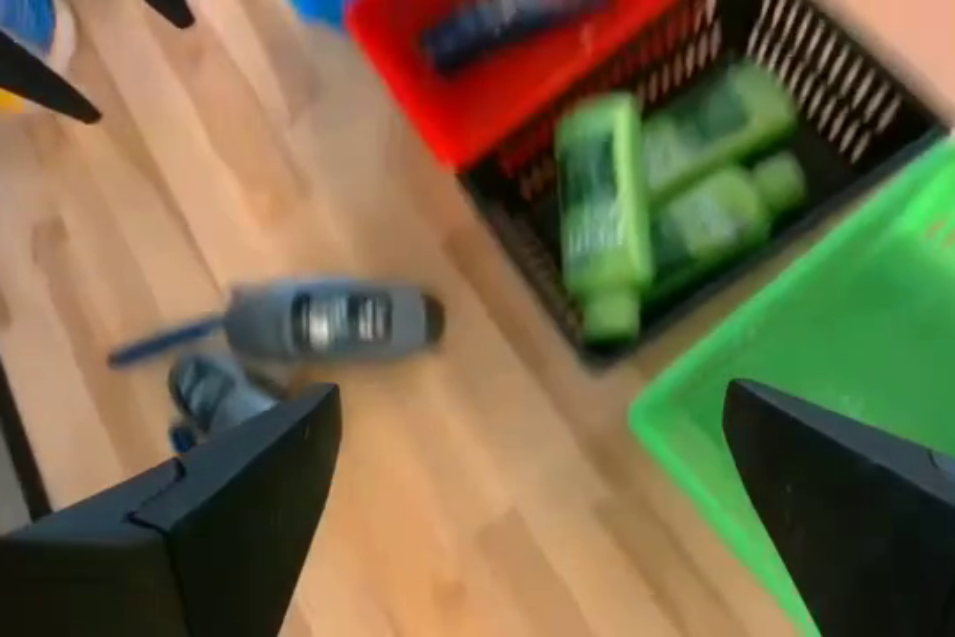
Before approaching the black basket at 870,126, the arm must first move 139 mm right and 47 mm up.
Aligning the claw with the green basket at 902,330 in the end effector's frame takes 159 mm right and 33 mm down.
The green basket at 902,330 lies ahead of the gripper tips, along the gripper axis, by 124 mm.
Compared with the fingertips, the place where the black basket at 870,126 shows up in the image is higher.
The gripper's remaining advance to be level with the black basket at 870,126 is 142 mm.
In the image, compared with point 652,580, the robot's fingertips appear higher.
